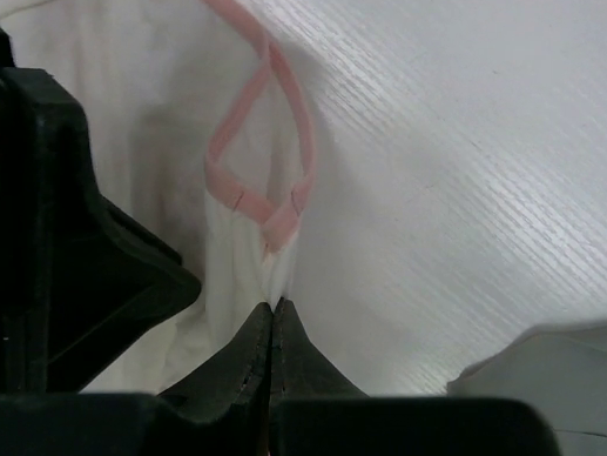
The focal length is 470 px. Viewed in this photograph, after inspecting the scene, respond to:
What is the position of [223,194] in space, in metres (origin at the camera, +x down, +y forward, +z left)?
(-0.015, 0.210, 0.036)

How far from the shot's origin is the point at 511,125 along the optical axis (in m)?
0.18

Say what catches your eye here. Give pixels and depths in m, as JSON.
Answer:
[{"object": "grey cloth", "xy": [585, 401], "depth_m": 0.191}]

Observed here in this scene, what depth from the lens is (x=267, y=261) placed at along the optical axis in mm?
204

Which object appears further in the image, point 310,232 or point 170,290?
point 310,232

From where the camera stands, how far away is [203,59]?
0.657ft

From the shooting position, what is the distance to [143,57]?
205 mm

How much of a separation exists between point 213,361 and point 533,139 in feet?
0.50

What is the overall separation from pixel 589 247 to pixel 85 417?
0.20 m

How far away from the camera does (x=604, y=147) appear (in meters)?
0.18

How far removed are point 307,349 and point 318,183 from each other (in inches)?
4.30

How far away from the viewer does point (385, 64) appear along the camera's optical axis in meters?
0.19

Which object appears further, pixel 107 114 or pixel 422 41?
pixel 107 114

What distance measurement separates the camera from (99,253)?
0.442ft

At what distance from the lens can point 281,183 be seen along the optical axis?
207 millimetres

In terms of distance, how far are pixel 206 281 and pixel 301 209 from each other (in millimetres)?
58

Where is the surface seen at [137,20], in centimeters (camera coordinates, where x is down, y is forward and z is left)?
(-9.0, 20.3, 7.2)
